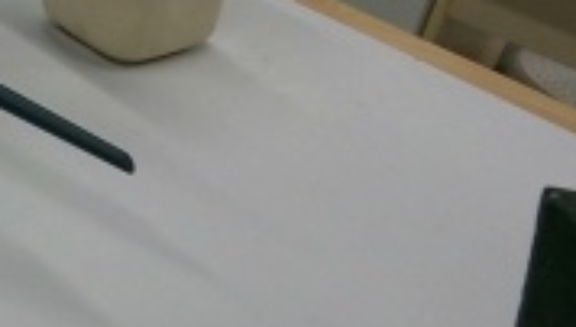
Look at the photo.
### When you look at this picture and think about how far things are from the camera, which would you say is nearer, the spot at <474, 11> or the spot at <241, 273>? Answer in JSON.
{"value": "spot at <241, 273>"}

### how far away is the spot at <474, 11> from the spot at <260, 8>
Use centimetres. Answer in JSON.
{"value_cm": 113.7}

### Please report the distance between the lens and the spot at <85, 263>. Use centimetres. Answer in JSON.
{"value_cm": 23.0}

### Of the spot at <338, 182> and the spot at <260, 8>, which has the smaller depth? Answer in JSON.
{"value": "spot at <338, 182>"}

### What distance is the spot at <244, 40> from the camera at in centimetres? Answer in JSON.
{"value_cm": 42.5}

